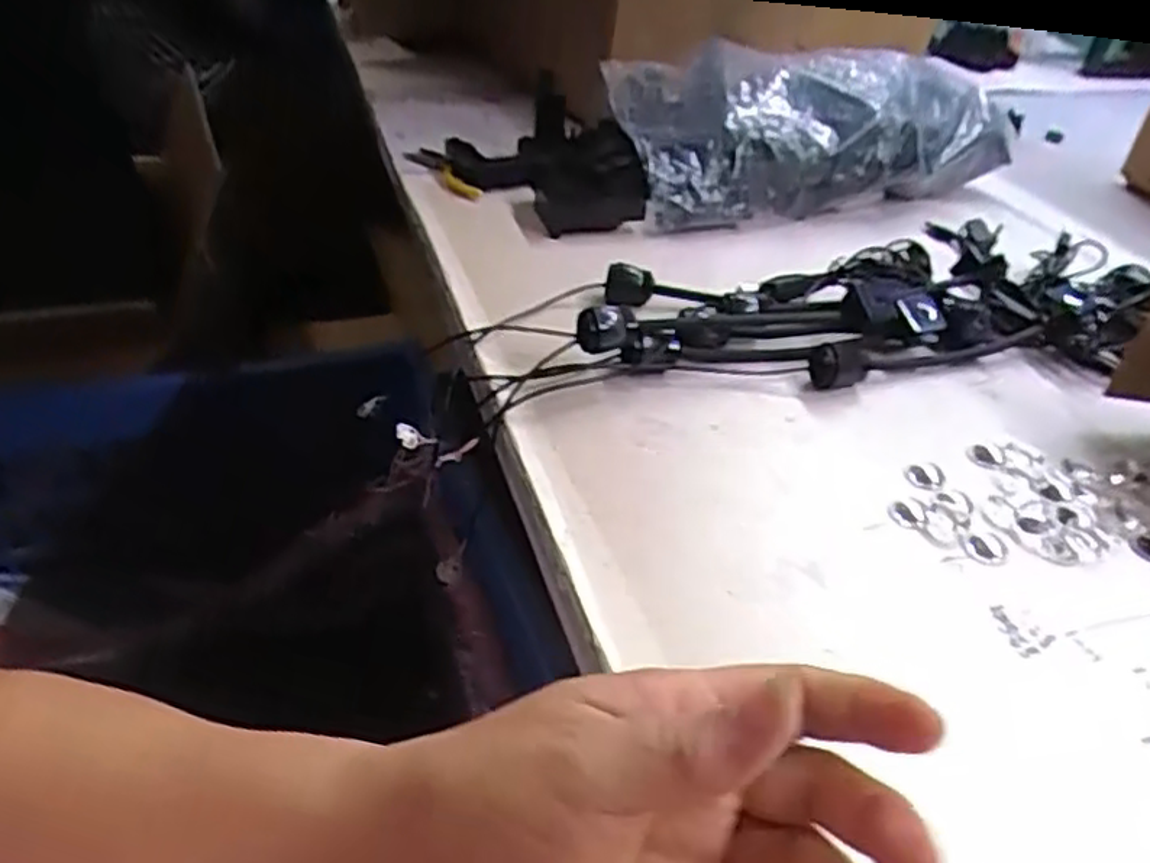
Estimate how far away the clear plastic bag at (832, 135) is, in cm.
80.8
